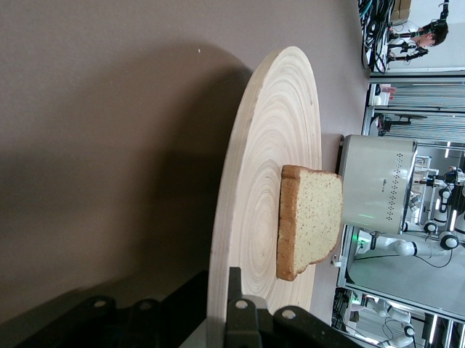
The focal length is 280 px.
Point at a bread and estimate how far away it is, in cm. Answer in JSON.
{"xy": [310, 199], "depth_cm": 22.1}
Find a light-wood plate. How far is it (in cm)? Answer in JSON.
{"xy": [277, 133], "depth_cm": 19.6}
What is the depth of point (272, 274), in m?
0.209
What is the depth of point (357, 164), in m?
0.715
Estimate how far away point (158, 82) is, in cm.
15.1
